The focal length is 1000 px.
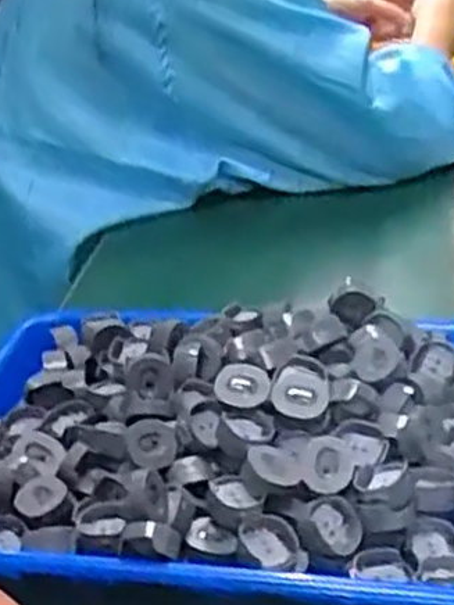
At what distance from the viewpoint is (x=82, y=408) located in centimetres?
57.4

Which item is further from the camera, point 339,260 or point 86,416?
point 339,260

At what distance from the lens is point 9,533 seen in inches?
19.15

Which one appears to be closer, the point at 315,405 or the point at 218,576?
the point at 218,576

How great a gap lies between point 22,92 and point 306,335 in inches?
17.71

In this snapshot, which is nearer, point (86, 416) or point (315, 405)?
point (315, 405)

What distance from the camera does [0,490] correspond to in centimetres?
49.7

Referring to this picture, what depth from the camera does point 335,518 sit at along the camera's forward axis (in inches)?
18.14

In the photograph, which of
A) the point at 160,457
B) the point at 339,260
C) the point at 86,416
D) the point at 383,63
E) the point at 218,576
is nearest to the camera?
the point at 218,576

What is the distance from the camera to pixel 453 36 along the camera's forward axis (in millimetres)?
1233

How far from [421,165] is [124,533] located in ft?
1.911

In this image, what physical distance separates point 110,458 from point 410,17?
0.903 meters

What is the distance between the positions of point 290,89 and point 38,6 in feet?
0.750

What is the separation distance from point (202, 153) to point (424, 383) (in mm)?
429

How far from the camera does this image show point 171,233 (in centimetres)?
90.4

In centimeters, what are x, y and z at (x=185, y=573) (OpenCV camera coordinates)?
(-1.9, 12.1, 43.5)

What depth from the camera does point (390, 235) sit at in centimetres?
87.4

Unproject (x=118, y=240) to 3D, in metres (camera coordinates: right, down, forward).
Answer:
(-0.097, -0.054, 0.900)

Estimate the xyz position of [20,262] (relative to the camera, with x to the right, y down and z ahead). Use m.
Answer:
(-0.191, -0.036, 0.930)

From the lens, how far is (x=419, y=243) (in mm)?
848

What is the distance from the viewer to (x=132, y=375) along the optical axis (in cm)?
53.8

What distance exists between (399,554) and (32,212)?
53.8 centimetres

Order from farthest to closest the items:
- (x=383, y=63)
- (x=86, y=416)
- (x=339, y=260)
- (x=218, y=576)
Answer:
(x=383, y=63), (x=339, y=260), (x=86, y=416), (x=218, y=576)
